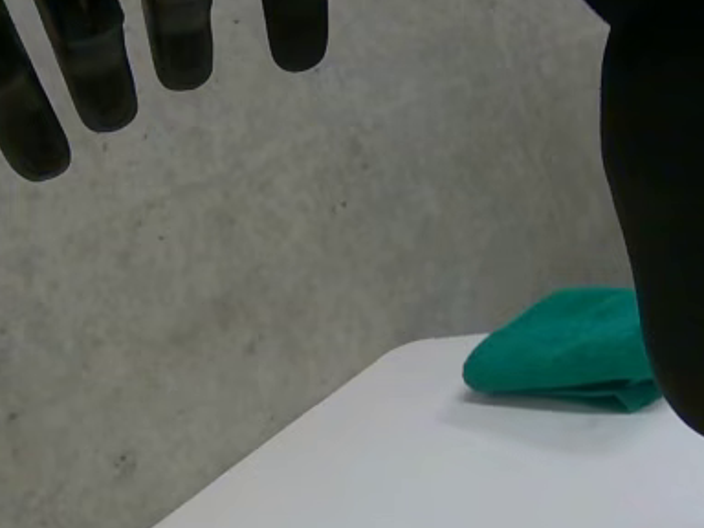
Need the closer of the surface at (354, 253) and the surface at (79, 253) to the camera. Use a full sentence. Of the surface at (354, 253) and the surface at (79, 253), the camera is closer to the surface at (79, 253).
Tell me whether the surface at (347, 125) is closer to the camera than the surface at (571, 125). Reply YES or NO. YES
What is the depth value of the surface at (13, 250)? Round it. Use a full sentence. The camera sees the surface at (13, 250) at a depth of 66 centimetres.
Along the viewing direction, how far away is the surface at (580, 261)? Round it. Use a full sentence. In camera coordinates, the surface at (580, 261) has a depth of 144 centimetres.
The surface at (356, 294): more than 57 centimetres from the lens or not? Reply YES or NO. YES
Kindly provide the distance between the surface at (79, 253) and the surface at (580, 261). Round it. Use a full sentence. A straight line from the surface at (79, 253) to the surface at (580, 261) would be 103 centimetres long.
